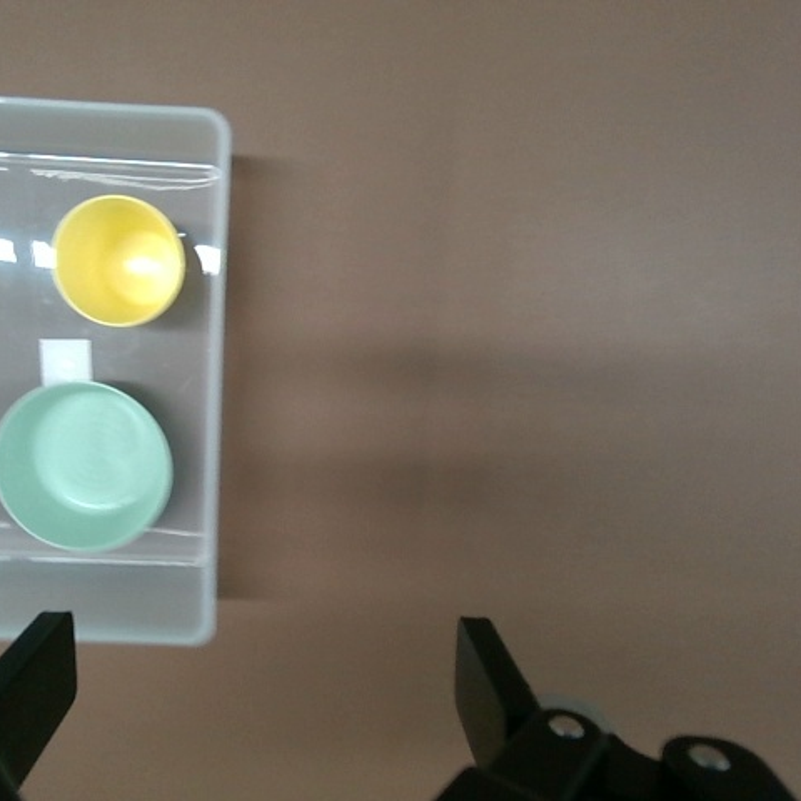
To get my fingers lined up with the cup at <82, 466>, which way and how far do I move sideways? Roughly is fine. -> Left 0.16 m
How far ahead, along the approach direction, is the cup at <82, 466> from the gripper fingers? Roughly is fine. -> Approx. 0.32 m
